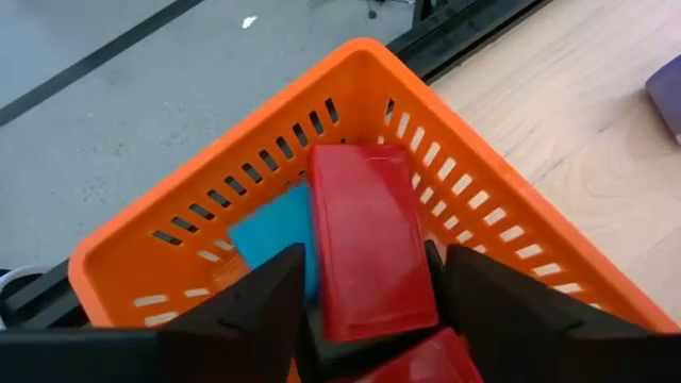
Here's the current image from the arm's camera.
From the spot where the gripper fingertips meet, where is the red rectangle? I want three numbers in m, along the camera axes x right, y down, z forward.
(-0.003, -0.006, -0.005)

